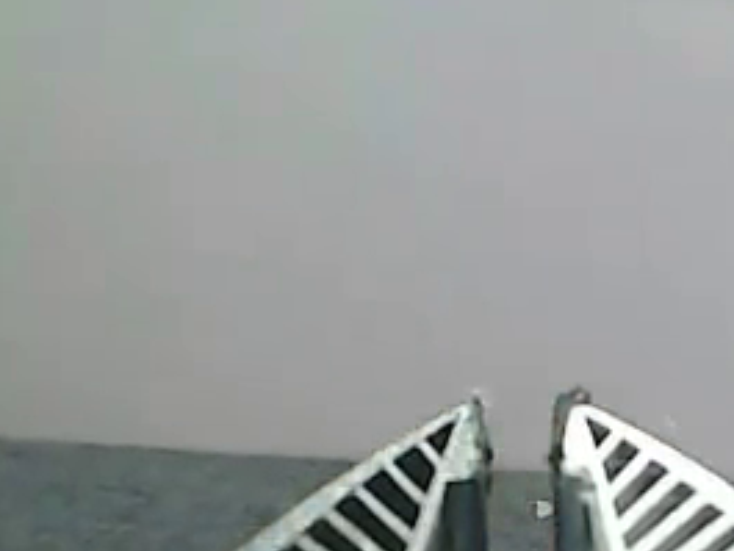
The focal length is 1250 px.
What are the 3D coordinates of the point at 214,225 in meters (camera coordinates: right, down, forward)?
(-0.057, -0.019, 0.490)

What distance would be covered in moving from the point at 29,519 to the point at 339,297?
136 millimetres

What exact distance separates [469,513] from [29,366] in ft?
1.37

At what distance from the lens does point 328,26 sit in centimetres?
46.1

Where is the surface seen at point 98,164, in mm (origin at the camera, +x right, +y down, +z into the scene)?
(-99, -42, 486)

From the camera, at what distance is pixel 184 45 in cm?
46.8

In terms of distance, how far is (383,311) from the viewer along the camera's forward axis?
49.7 centimetres

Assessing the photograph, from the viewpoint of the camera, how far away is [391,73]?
46.5 cm

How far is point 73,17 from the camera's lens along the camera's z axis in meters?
0.47

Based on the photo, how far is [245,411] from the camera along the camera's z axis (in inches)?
20.29

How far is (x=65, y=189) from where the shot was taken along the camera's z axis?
490 millimetres

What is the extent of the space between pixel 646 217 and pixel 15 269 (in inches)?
9.56

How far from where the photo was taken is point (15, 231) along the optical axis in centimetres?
49.7

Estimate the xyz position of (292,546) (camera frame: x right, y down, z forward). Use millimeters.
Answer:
(-6, 24, 112)

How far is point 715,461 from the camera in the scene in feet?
1.67

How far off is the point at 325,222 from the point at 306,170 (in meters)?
0.02

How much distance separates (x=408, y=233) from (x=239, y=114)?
3.04 inches

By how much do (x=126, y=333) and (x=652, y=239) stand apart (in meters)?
0.21
